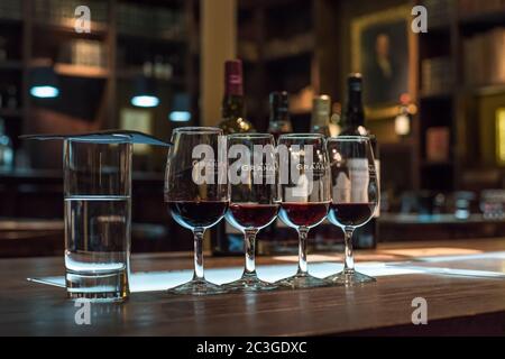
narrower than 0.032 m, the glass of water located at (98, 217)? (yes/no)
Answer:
no
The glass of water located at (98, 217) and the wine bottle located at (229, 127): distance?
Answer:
Roughly 0.44 m.
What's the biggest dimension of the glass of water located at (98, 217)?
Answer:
close to 0.16 m
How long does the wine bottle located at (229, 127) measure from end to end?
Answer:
Looks like 0.26 m.
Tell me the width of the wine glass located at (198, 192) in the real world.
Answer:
I'd put it at 0.06 m.
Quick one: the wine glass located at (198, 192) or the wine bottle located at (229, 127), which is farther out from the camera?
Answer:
The wine bottle, it's more distant.
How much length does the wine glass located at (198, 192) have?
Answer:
Estimated 0.17 m.
